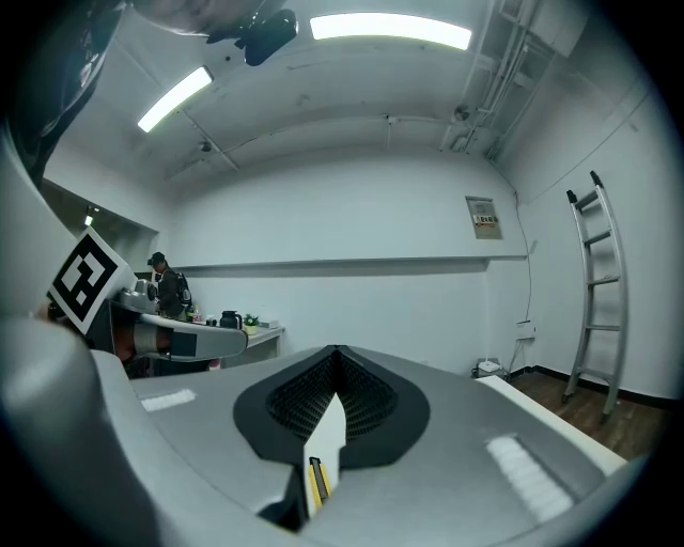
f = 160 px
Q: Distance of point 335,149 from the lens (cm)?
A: Depth: 195.7 cm.
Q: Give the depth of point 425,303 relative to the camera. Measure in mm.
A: It's 1602 mm away.
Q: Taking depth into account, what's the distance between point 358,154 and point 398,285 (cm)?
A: approx 178.9 cm
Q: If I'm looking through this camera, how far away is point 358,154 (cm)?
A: Looks like 189.2 cm.
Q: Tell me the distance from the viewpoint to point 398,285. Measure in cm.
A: Somewhere near 167.4 cm.
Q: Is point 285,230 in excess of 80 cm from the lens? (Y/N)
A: Y.
